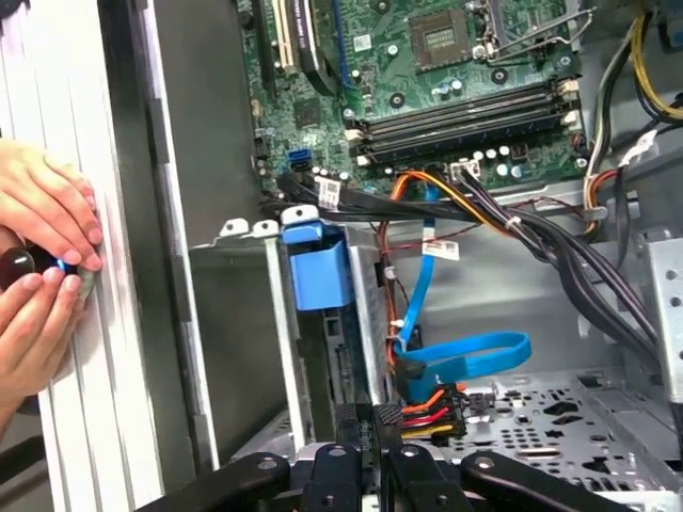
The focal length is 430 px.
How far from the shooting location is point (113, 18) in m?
0.201

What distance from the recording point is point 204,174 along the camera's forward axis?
0.829 feet

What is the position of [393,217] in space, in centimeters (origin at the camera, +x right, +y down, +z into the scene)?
(3.5, -2.8, 27.1)

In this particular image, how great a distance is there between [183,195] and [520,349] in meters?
0.180

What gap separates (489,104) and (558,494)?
0.894 ft

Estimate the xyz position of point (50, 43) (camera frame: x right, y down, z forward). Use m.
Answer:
(-0.297, -0.224, 0.431)

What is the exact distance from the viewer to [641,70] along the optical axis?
0.262 m

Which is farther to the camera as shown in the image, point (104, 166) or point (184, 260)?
point (104, 166)

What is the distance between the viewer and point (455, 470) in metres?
0.112

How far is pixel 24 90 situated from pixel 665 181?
56.6 centimetres

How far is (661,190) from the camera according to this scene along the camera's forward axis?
0.205 metres

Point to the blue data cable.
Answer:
(474, 342)

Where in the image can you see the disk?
[318, 273]

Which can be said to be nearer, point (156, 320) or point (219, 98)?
point (156, 320)

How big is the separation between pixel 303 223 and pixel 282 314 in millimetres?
44

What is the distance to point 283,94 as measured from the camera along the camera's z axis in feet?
1.142

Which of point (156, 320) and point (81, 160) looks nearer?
point (156, 320)

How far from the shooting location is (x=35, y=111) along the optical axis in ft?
1.446

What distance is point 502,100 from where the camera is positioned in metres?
0.301
